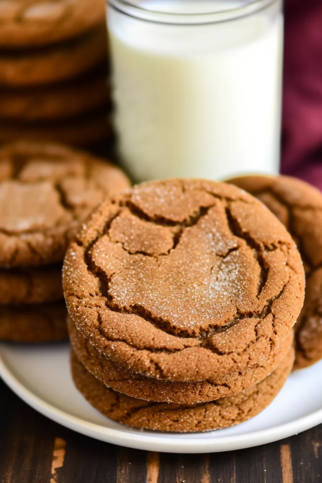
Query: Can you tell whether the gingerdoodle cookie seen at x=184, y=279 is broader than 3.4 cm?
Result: Yep.
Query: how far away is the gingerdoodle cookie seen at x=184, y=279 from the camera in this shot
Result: 29 cm.
